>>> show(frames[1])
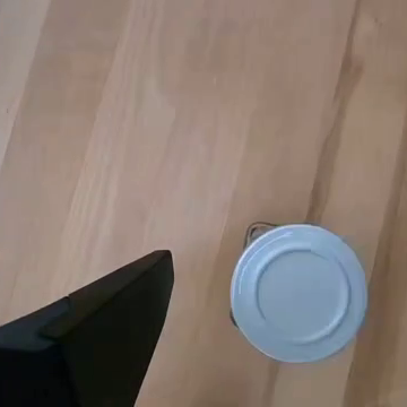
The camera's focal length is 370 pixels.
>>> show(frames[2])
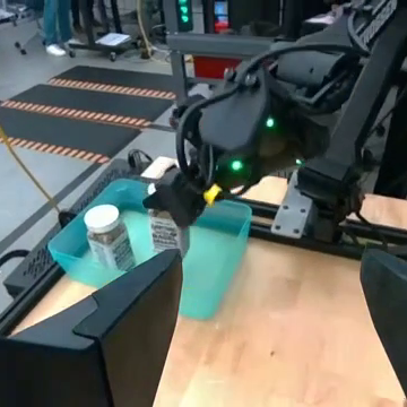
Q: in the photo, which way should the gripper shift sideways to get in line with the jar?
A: left
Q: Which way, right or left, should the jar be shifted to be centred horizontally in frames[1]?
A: left
